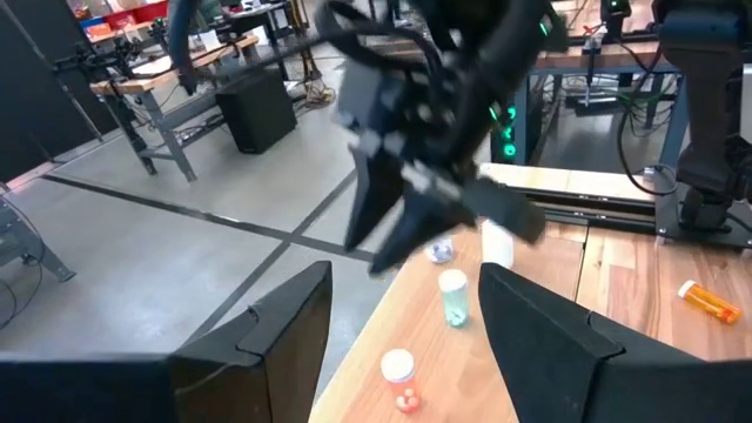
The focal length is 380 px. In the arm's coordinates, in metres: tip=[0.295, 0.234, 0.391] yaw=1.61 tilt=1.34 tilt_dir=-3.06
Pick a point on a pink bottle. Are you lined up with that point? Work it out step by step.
Pink bottle: at (400, 378)
Going straight down, the gripper lands: below the picture
Offset right in the picture ≈ -0.035 m
Offset up in the picture ≈ 0.099 m
Picture right, in the arm's axes = (cos(yaw), sin(yaw)) = (cos(1.61), sin(1.61)) = (-0.039, 0.999)
Picture up, in the arm's axes = (-sin(yaw), cos(yaw)) = (-0.999, -0.039)
Move = offset right × picture right + offset up × picture up = -0.035 × (-0.039, 0.999) + 0.099 × (-0.999, -0.039) = (-0.098, -0.039) m
New position = tip + move = (0.295, 0.234) + (-0.098, -0.039) = (0.197, 0.195) m
Distance to move = √((-0.098)² + (-0.039)²) = 0.105 m
Lined up (within 0.02 m)? 0.105 ≥ 0.02, so no
